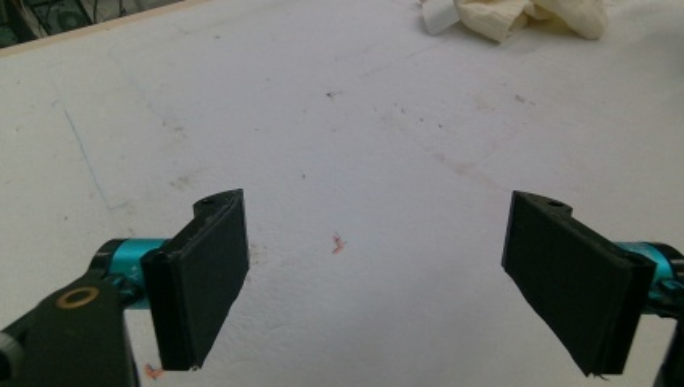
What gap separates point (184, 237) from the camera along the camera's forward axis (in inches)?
2.89

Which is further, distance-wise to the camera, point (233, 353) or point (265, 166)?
point (265, 166)

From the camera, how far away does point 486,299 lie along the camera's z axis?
0.541 feet

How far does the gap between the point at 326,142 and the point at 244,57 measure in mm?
143

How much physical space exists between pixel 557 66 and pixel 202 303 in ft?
1.111

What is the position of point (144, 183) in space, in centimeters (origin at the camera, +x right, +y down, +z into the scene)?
(-12.3, -0.7, 21.7)

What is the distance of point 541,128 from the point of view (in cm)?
24.5

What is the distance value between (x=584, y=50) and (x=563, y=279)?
329 mm

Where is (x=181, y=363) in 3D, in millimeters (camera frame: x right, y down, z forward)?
(-32, 34, 70)

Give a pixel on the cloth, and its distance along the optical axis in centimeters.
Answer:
(517, 16), 31.0 centimeters

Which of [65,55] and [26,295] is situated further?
[65,55]

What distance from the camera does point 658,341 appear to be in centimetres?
15.2

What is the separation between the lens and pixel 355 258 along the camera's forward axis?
0.180 metres

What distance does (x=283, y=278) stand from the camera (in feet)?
0.569

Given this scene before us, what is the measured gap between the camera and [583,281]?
0.073 m

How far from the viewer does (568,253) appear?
0.077 metres

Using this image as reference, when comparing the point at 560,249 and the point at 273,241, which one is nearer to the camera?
the point at 560,249

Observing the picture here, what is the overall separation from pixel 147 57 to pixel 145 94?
6.6 cm
